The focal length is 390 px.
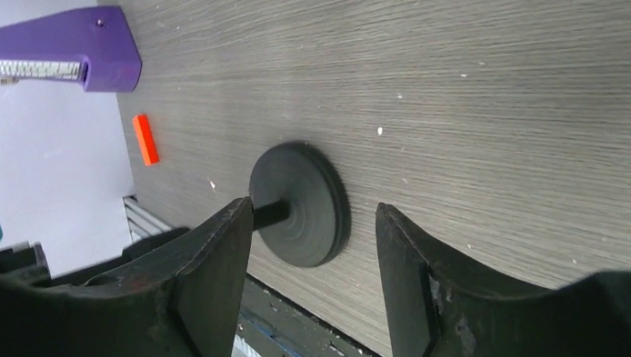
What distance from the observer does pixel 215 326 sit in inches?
3.86

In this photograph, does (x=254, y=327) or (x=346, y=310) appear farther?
(x=254, y=327)

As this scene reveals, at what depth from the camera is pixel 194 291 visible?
8.1cm

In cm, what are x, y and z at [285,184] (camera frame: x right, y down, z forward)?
(-2.7, 0.5, 34.5)

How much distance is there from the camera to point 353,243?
31.7 centimetres

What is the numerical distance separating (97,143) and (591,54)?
78.1 cm

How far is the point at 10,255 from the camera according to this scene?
249 mm

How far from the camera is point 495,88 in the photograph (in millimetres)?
201

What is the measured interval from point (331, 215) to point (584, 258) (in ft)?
0.55

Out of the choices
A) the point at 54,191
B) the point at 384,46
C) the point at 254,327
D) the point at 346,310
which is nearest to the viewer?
the point at 384,46

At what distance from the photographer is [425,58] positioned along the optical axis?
0.744 ft

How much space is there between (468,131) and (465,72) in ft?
0.11

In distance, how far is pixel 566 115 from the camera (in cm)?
18.0

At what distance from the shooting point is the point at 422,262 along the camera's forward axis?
3.39 inches

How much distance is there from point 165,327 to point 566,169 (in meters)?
0.19

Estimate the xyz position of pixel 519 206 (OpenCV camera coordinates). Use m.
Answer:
(0.109, 0.015, 0.209)

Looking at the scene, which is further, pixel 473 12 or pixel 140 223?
pixel 140 223

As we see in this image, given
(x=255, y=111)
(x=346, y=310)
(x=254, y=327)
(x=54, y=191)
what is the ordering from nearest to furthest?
1. (x=346, y=310)
2. (x=255, y=111)
3. (x=254, y=327)
4. (x=54, y=191)

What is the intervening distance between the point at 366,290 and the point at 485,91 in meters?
0.18

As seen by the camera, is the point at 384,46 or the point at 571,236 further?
the point at 384,46

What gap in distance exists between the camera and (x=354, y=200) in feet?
0.99

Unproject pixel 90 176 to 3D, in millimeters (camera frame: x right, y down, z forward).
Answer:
(-426, -4, 745)

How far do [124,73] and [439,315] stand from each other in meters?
0.59
